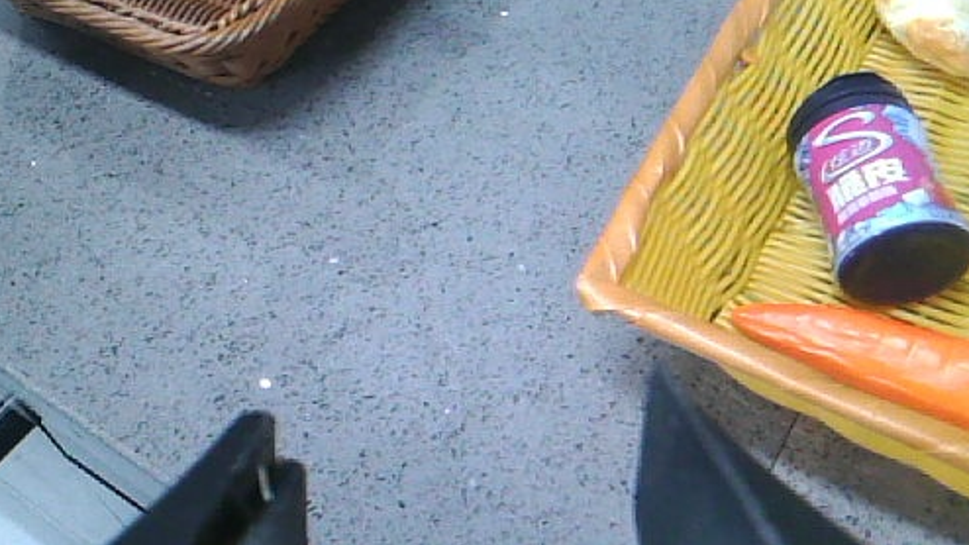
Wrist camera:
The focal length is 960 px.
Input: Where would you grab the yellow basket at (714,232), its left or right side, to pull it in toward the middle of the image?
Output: left
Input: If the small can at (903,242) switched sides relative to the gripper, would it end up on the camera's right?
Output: no
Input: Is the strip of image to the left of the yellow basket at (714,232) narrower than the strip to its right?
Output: no
